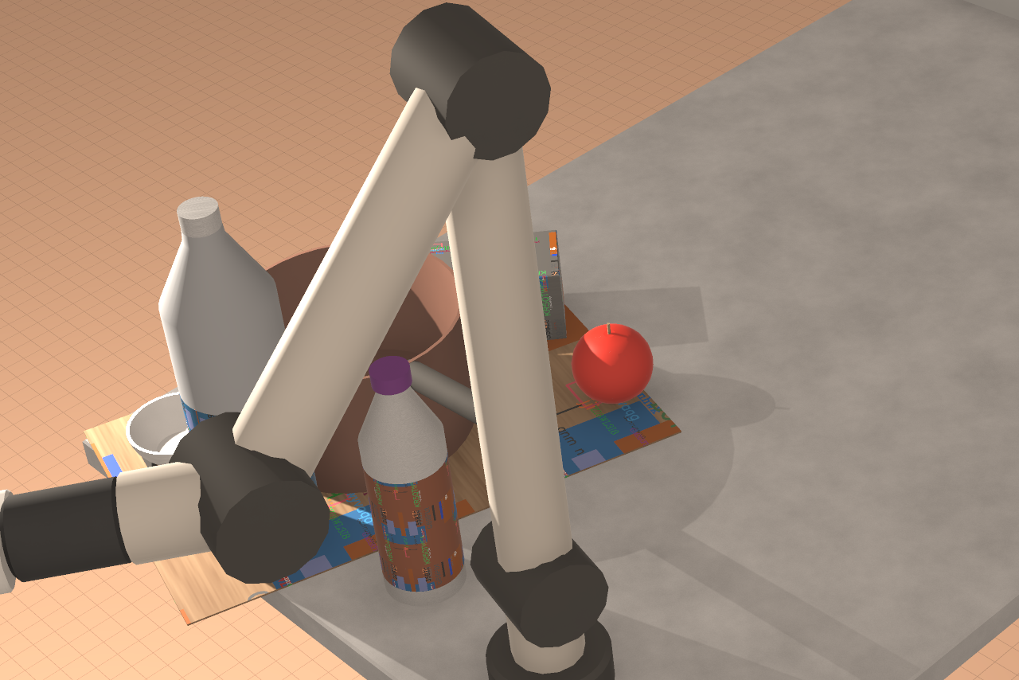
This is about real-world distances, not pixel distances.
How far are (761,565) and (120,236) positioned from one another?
212.8cm

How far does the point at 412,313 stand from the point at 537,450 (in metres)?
0.489

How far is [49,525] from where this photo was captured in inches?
49.35

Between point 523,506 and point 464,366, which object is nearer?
point 523,506

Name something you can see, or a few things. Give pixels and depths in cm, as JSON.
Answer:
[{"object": "bottle", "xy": [410, 490], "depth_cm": 163.4}]

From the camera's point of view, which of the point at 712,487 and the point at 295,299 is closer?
the point at 712,487

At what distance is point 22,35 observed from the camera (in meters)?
4.246

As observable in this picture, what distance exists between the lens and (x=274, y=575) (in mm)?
1263

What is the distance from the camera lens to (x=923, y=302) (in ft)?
6.385

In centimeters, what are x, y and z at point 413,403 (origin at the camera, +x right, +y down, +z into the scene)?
(-7.0, 4.6, 161.6)

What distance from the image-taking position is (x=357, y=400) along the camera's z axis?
175.8cm

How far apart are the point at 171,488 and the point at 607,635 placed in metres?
0.457

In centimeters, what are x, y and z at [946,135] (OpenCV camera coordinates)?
(42.3, -19.8, 216.1)

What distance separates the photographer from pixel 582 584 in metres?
1.529

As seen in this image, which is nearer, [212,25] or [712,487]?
[712,487]

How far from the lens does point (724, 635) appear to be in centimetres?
164.1

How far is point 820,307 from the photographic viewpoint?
1956mm

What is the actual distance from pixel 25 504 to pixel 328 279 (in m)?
0.213
